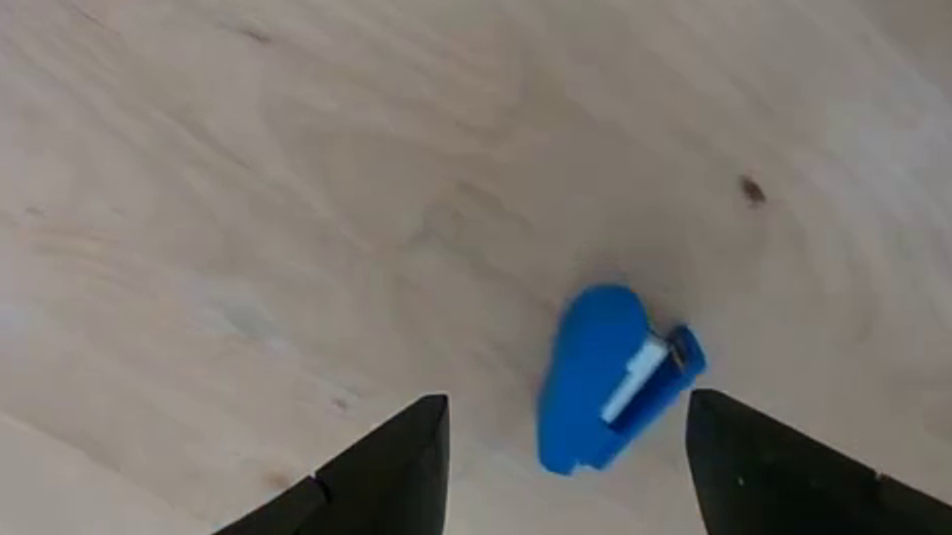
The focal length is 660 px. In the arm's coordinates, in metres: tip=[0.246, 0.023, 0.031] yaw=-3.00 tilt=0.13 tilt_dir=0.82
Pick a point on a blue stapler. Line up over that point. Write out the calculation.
Blue stapler: pixel (625, 369)
Spot straight below the gripper: (569, 340)
Error right in the image ≈ 0.011 m
Error up in the image ≈ -0.003 m
Image right, in the arm's axes = (cos(yaw), sin(yaw)) = (cos(-3.00), sin(-3.00)) = (-0.990, -0.141)
Image up, in the arm's axes = (-sin(yaw), cos(yaw)) = (0.141, -0.990)
Move = error right * image right + error up * image up = 0.011 * (-0.990, -0.141) + (-0.003) * (0.141, -0.990) = (-0.011, 0.001) m
New position = tip + move = (0.246, 0.023) + (-0.011, 0.001) = (0.235, 0.024) m
Distance to move = sqrt((-0.011)^2 + 0.001^2) = 0.011 m
Lined up before moving (within 0.02 m)? 0.011 < 0.02, so yes
